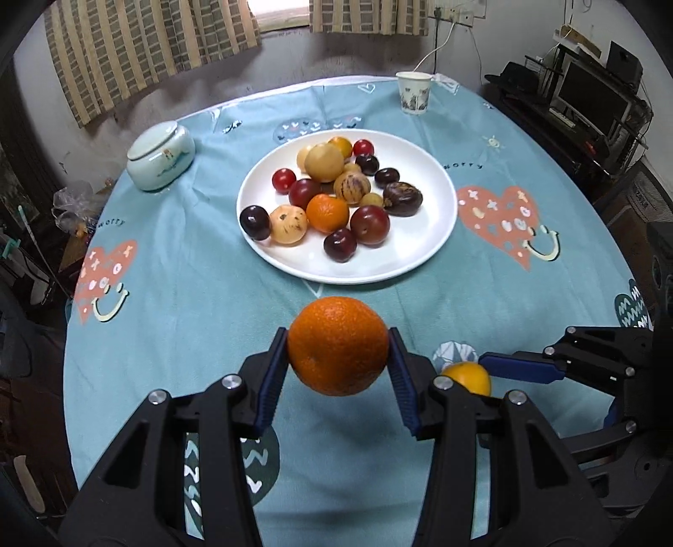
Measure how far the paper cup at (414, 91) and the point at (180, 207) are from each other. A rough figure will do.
455 mm
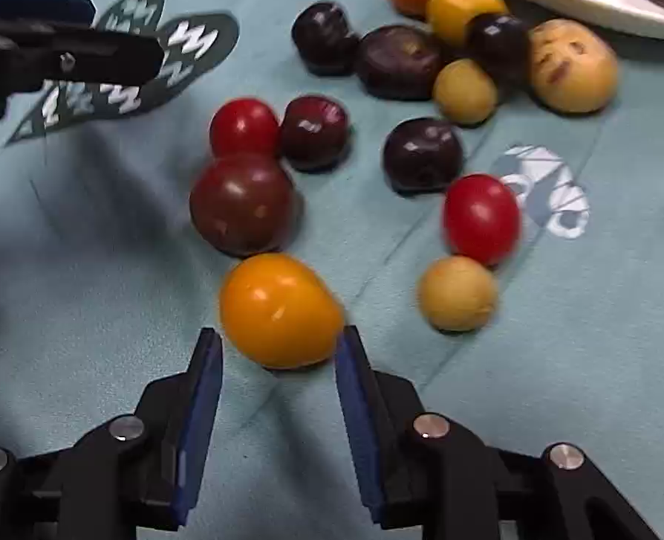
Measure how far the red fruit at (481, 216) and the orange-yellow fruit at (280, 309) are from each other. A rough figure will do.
73 mm
